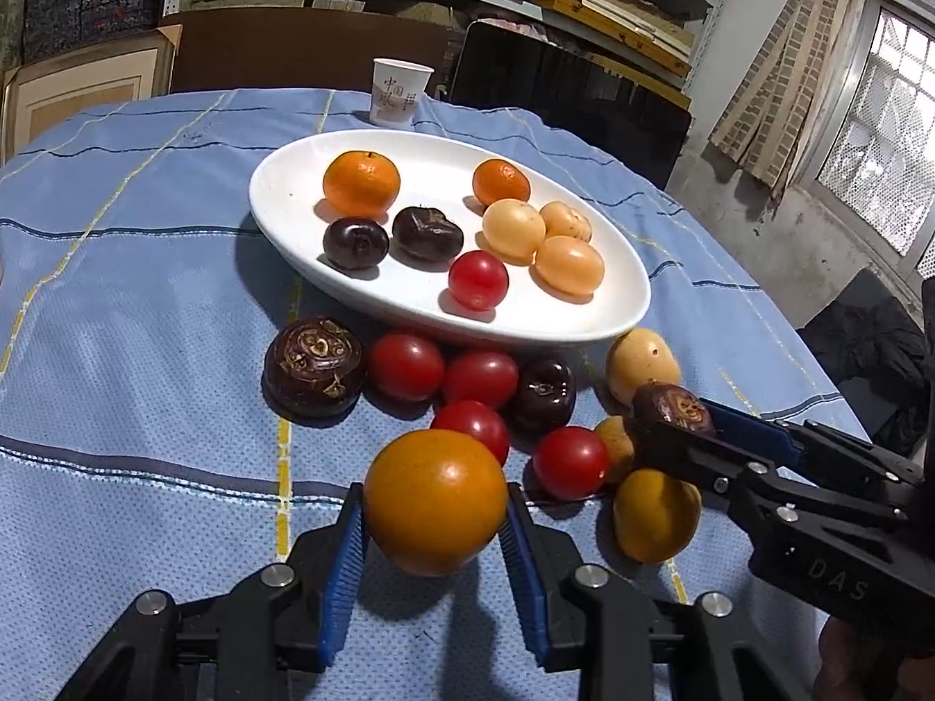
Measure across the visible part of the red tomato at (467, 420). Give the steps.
True size ~ 2.7 cm
Endpoints: (442, 407), (509, 443)
Apparent size = sqrt((509 - 442)**2 + (443 - 407)**2) = 76 px
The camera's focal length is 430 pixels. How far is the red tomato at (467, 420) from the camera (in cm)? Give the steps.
Distance from the camera = focal length * true size / apparent size = 430 * 2.7 / 76 = 15.3 cm
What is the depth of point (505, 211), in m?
0.251
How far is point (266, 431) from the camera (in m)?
0.151
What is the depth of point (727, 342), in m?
0.301
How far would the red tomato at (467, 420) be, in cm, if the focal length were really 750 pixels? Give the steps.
Distance from the camera = focal length * true size / apparent size = 750 * 2.7 / 76 = 26.6 cm
